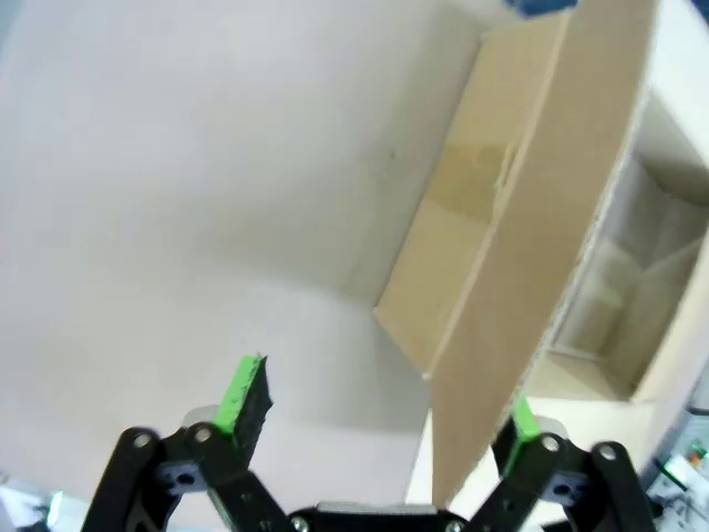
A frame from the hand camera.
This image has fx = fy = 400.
Q: The point at (239, 104) is it farther from camera than the point at (680, 218)? (yes/no)
A: No.
Q: Q: distance between the point at (201, 53) and the point at (171, 180)? Round it.
A: 0.09 m.
Q: How far from the point at (239, 104) is the point at (680, 218)? Round it.
A: 0.50 m.
Q: Depth of the point at (71, 125) from the viewer? Round it.
A: 0.22 m.
Q: how far away is the point at (493, 58) from the point at (71, 125)
Round it.
A: 0.30 m.
Q: How far away does the point at (305, 47) sit from the point where this was shot? Round it.
A: 0.25 m.
Q: Give me the range from the camera to the point at (493, 58). Round it.
A: 0.25 m.
Q: What distance is the point at (201, 53) from the camera at? Round it.
A: 0.23 m.
